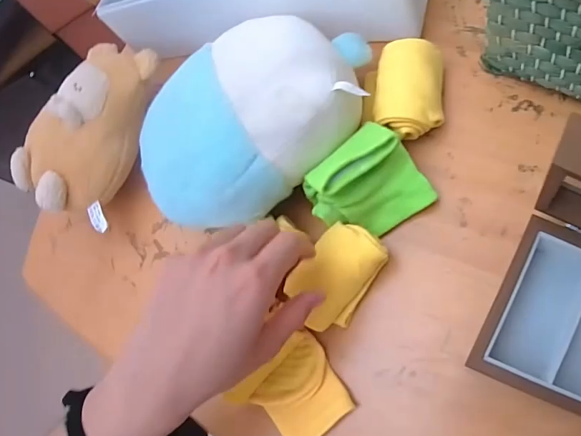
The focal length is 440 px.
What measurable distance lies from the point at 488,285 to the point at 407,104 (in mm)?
165

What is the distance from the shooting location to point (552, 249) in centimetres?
26.9

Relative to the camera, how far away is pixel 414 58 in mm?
357

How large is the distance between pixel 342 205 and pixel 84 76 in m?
0.357

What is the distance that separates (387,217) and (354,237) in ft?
0.132

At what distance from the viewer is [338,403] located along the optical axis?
13.00 inches

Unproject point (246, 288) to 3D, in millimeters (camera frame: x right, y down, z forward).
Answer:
(-26, 40, 254)

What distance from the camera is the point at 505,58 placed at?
33.7 cm

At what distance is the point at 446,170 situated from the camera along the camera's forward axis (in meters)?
0.361

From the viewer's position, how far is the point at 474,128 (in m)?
0.361

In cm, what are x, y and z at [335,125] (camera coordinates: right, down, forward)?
(3.3, -7.2, 33.5)

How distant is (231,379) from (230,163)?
15.6 cm

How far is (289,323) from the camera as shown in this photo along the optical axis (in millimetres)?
289

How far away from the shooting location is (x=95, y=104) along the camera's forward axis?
447 mm

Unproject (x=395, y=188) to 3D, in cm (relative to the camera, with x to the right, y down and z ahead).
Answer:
(8.4, -2.4, 34.5)

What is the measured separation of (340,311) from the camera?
13.41 inches
